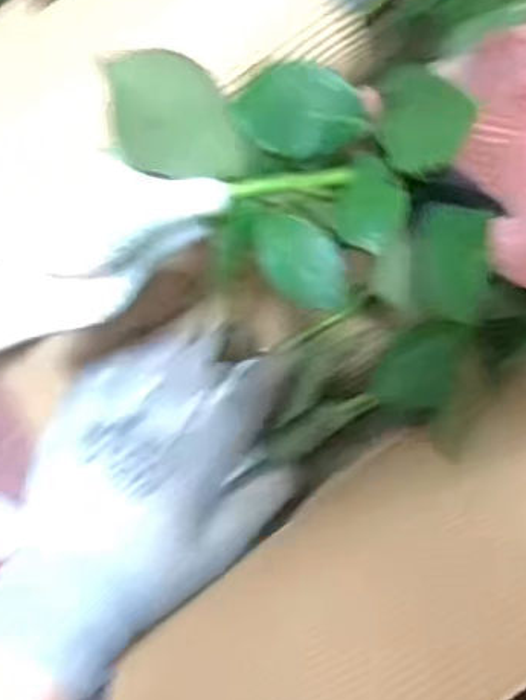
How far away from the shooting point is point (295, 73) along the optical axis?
0.23 meters

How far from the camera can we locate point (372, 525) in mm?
360

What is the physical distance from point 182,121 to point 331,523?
0.20m

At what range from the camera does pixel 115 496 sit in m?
0.36

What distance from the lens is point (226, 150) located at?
24.8 cm

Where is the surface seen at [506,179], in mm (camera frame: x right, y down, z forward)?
(64, -45, 234)

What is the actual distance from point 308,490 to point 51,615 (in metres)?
0.12

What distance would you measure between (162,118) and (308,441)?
0.20m

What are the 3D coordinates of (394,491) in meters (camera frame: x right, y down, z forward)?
(0.053, 0.057, 0.365)

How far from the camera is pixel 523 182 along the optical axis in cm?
23.3

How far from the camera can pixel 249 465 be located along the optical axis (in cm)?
38.7

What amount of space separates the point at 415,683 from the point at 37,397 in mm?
231

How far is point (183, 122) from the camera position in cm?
23.5

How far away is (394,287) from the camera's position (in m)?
0.32

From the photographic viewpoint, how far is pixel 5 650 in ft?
1.11

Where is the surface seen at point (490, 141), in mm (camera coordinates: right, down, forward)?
(59, -55, 233)
